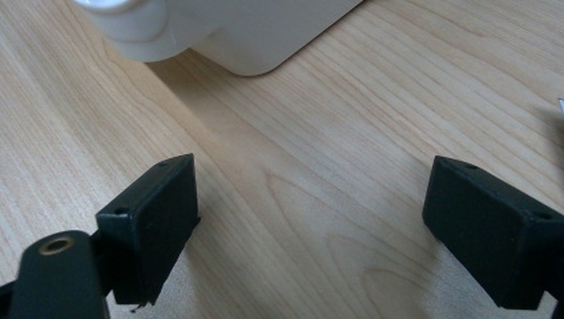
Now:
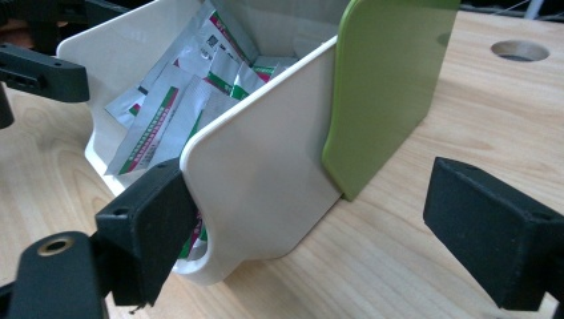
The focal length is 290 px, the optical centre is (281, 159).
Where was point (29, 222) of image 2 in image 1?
out of view
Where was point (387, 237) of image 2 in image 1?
[430, 34]
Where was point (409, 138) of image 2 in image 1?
out of view
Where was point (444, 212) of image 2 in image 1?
on the gripper
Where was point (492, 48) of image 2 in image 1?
out of view
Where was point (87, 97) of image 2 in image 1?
moved
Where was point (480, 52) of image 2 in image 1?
out of view
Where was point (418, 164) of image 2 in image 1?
out of view
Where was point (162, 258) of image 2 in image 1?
on the gripper
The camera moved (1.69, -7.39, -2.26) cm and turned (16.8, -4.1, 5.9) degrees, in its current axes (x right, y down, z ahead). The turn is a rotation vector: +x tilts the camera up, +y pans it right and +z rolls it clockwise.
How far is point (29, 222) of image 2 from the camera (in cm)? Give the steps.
Match in image 1: out of view, so can't triangulate
Depth ≈ 21.7 cm
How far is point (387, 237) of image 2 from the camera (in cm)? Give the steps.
Match in image 1: (430, 34)
Lens distortion: small
With the camera's turn undone = (430, 34) rotated by (-16.8, 4.1, -5.9) degrees = (434, 109)
Parallax in y = 109 - 237 = -128 px
Pixels from centre = 109 - 159 = -50 px
Depth = (focal length × move down - pixels from centre × move ahead) / parallax = (290 × (-7.39) - (-50) × (-2.26)) / (-128) = (-2143.1 - 113) / (-128) = -2256.1 / (-128) = 17.6 cm
